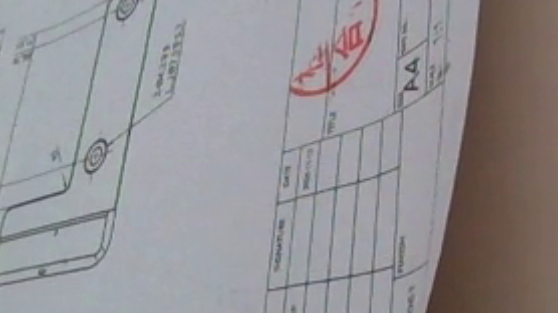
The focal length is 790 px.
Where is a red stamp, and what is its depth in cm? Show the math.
Position in the image: (338, 57)
Endpoints: (308, 95), (378, 4)
Size in pixels = √((378 - 308)² + (95 - 4)²) = 115 px
Physical size ≈ 2.0 cm
Distance from the camera = focal length · physical size / size in pixels = 790 · 2.0 / 115 = 13.7 cm
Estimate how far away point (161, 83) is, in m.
0.166
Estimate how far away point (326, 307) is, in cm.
12.0
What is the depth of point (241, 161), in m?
0.143
